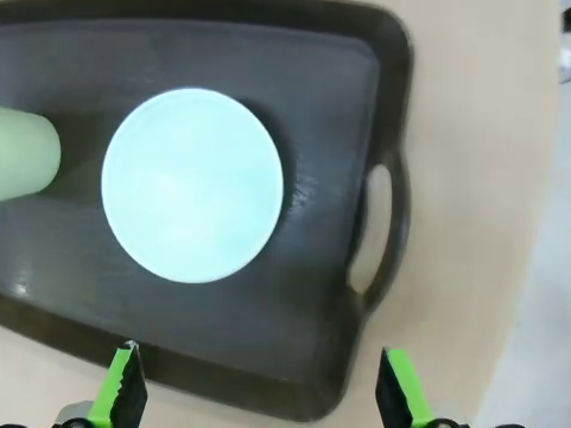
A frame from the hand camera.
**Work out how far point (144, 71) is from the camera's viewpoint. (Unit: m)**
0.299 meters

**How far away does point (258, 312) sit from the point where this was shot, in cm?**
30.6 centimeters

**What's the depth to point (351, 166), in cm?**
28.9 centimeters

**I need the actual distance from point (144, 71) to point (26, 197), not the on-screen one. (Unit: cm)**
14.9 centimeters

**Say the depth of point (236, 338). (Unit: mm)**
311 millimeters

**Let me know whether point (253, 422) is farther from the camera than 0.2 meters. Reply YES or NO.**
YES

